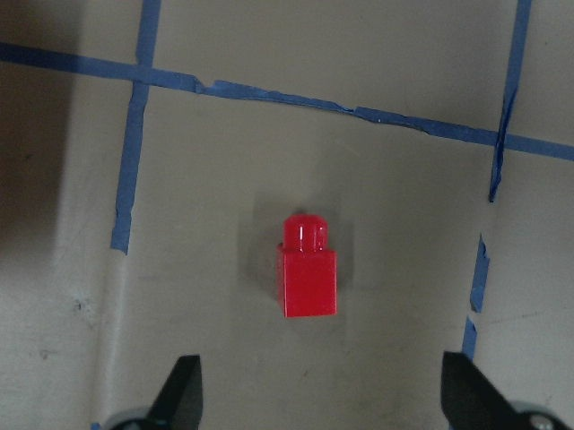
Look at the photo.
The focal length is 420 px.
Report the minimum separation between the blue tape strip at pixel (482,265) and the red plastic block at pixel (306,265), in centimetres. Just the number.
11

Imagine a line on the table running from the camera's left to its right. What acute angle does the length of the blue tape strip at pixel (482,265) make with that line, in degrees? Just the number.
83

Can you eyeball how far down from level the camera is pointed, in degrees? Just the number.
80

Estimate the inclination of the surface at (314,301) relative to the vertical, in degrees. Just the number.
86

